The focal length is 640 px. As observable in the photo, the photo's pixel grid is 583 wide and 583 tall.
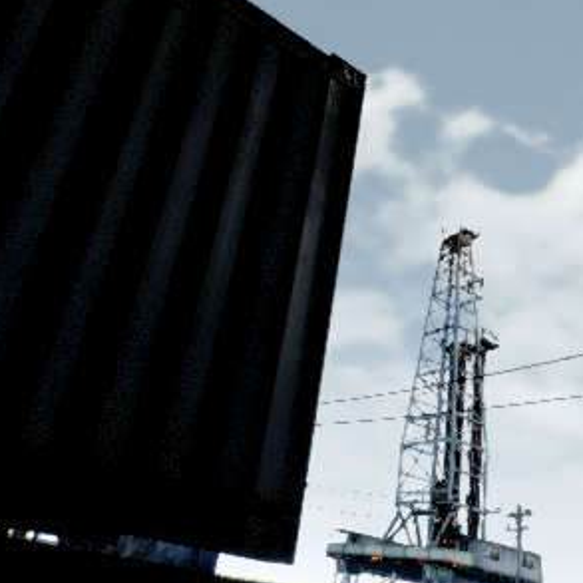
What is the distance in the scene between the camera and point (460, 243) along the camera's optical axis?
5818 centimetres

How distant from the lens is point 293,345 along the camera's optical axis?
3.27m

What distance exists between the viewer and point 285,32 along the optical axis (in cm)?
394

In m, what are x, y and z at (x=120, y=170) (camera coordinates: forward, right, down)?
(3.05, -0.81, -0.57)

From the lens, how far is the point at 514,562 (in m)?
43.0

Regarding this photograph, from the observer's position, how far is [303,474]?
10.1ft

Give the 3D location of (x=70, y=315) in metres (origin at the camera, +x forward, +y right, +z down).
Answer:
(2.73, -0.93, 0.10)

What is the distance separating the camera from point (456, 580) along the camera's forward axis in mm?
41488

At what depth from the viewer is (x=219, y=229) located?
10.7 ft

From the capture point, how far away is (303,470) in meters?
3.09

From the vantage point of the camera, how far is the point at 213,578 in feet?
32.9
